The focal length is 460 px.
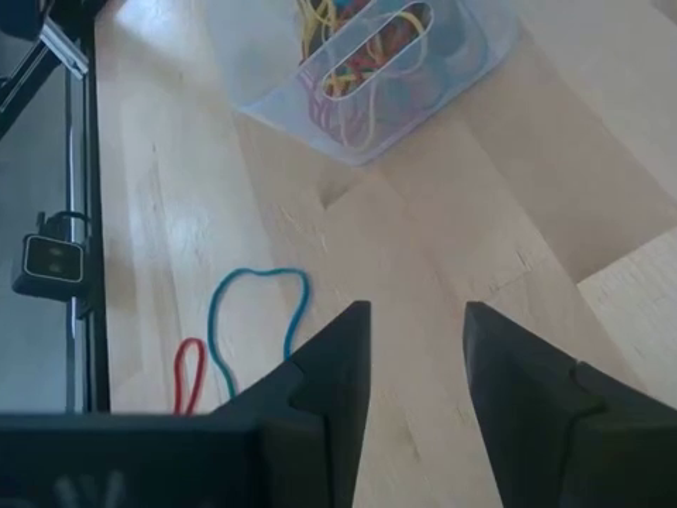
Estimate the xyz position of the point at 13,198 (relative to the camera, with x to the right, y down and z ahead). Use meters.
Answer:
(-2.086, -0.359, 3.114)

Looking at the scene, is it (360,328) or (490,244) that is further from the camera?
(490,244)

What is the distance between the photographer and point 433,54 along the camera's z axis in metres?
0.21

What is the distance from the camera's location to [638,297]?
0.16 meters

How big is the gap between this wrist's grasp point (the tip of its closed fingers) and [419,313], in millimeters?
112

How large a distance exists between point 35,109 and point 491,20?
2.305ft

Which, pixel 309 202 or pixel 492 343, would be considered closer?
pixel 492 343

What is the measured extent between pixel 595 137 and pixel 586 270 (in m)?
0.06

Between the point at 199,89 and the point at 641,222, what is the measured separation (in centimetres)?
36.9

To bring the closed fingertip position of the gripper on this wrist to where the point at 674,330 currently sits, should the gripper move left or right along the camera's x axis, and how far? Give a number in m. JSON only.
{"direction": "right", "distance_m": 0.100}

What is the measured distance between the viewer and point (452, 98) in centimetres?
24.0

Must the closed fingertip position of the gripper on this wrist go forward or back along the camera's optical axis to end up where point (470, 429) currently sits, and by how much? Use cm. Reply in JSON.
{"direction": "forward", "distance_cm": 8.0}

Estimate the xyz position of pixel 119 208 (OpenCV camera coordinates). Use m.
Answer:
(-0.204, -0.043, 0.445)

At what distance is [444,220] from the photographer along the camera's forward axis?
223 millimetres

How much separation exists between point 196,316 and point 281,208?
9.7 cm

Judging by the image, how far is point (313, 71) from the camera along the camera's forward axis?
195 millimetres

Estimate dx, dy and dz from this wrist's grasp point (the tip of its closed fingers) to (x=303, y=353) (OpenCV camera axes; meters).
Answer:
(-0.026, -0.002, -0.030)

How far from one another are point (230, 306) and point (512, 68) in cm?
21.9

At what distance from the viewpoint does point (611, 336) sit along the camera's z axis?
0.538 feet

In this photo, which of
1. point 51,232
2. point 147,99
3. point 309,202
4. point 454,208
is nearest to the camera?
point 454,208

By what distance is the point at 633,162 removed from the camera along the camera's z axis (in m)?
0.18

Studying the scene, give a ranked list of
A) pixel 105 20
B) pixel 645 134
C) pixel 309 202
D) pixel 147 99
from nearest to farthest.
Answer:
pixel 645 134, pixel 309 202, pixel 147 99, pixel 105 20

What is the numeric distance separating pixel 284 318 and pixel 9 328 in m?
2.90

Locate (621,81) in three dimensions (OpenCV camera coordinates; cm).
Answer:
(12.3, -7.5, 18.8)

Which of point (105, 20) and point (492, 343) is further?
point (105, 20)

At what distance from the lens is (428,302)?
21.6cm

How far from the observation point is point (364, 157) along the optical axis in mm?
263
